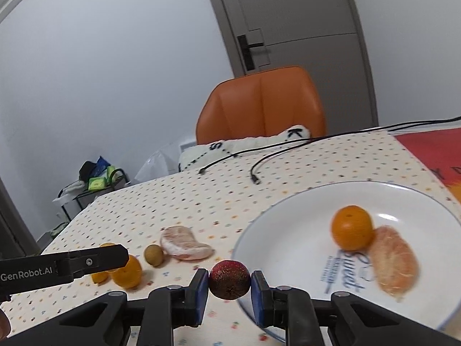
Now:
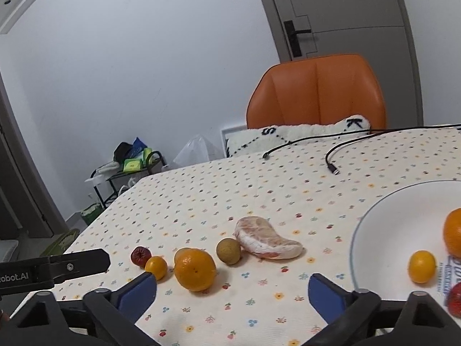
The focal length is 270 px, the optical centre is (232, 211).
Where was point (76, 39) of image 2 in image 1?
[41, 60]
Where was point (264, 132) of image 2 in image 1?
[211, 147]
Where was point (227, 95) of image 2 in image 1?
[185, 111]
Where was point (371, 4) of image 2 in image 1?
[324, 14]
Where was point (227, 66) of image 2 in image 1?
[184, 82]
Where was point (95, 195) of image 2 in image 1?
[63, 214]
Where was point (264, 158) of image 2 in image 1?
[200, 173]
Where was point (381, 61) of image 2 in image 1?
[334, 69]
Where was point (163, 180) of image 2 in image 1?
[114, 198]
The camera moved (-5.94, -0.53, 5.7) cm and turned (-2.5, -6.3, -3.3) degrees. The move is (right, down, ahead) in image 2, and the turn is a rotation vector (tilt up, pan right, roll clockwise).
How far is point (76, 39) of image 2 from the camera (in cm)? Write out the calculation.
Same point in image 1: (41, 60)
Lens distortion: too large to triangulate
Estimated depth ≈ 154.2 cm
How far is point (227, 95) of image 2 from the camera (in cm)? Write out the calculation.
Same point in image 1: (185, 111)
Lens distortion: too large to triangulate
Estimated depth ≈ 163.7 cm
